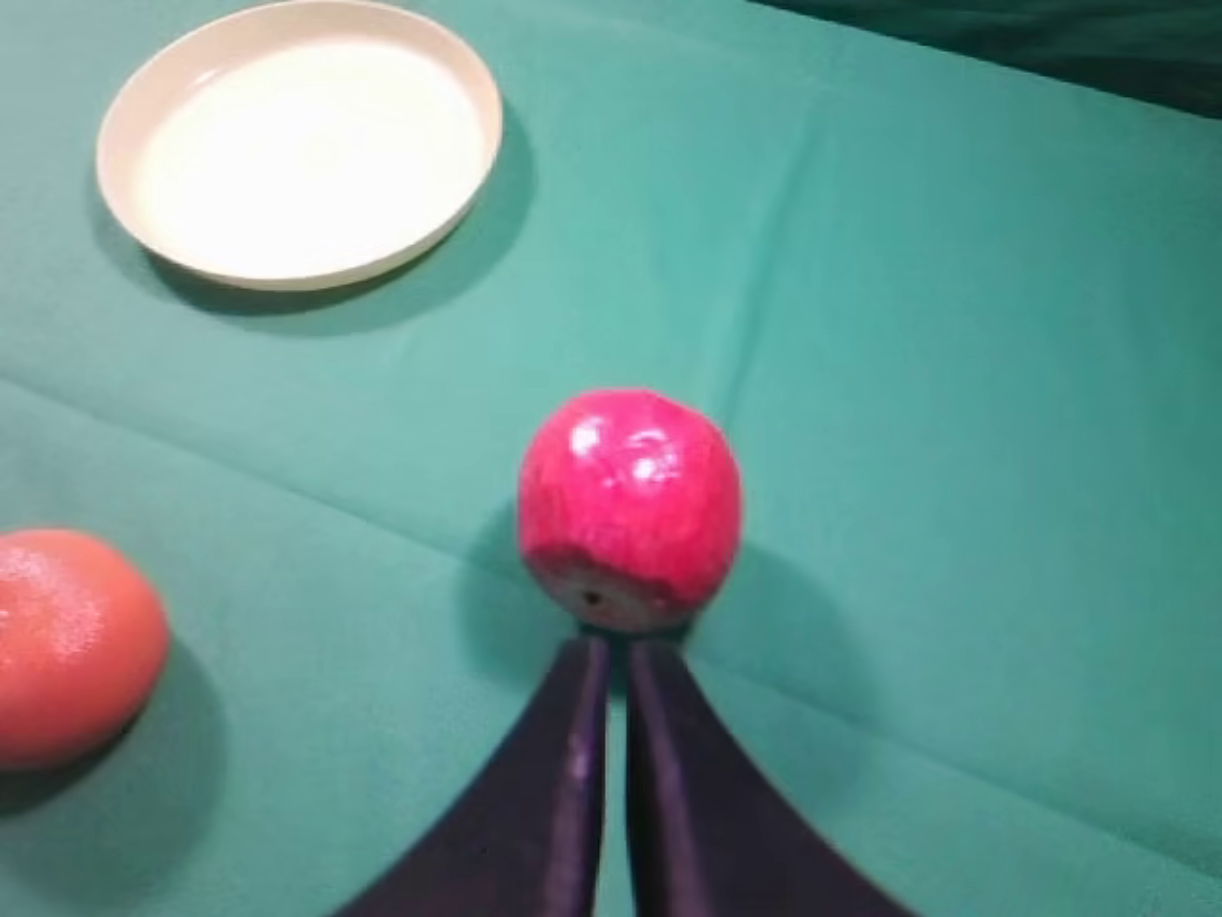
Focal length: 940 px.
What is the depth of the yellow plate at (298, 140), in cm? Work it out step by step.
True size ≈ 18.1 cm
Opposite edges: (96, 146), (501, 146)
Apparent size = 501 - 96 = 405 px
Depth = focal length * true size / apparent size = 940 * 18.1 / 405 = 42.0 cm
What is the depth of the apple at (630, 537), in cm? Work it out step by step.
True size ≈ 7.9 cm
Opposite edges: (630, 390), (630, 633)
Apparent size = 633 - 390 = 243 px
Depth = focal length * true size / apparent size = 940 * 7.9 / 243 = 30.6 cm
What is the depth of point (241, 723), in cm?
32.3
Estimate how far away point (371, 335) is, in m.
0.403
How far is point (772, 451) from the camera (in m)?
0.375
